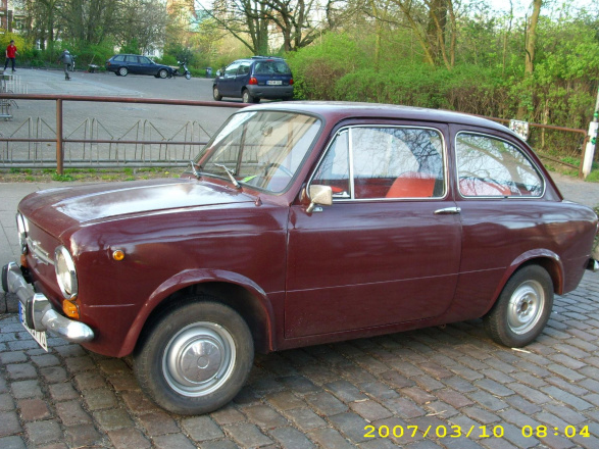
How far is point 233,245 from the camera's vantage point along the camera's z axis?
362 cm

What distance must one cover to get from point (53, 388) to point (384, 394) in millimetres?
2054

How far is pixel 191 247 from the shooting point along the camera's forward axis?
11.5 feet

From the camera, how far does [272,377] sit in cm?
427

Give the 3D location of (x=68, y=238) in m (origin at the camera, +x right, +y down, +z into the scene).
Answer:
(-1.22, 0.07, 3.36)

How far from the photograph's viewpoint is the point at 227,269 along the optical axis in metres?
3.60

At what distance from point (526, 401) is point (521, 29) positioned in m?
14.9

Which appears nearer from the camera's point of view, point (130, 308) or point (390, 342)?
point (130, 308)

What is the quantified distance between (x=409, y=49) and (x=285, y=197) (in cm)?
1804

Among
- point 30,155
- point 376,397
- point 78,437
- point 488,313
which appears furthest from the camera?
point 30,155

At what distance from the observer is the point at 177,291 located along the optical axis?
3653mm

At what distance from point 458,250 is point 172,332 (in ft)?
6.94

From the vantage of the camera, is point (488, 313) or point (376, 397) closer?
point (376, 397)

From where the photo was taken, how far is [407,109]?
4629 millimetres

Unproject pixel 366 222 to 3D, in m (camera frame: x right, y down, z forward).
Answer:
(0.43, -0.01, 4.09)

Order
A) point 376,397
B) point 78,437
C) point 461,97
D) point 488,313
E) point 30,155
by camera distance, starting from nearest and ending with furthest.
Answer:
point 78,437 < point 376,397 < point 488,313 < point 30,155 < point 461,97

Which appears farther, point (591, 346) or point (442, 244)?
point (591, 346)

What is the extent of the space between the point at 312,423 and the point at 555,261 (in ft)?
8.50

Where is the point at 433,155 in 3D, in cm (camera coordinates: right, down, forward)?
(96, -50, 457)

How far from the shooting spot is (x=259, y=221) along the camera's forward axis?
3.73 meters

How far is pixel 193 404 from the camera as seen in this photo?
11.9 feet

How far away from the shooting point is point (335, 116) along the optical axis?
4145 mm

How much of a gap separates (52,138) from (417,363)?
26.1 ft
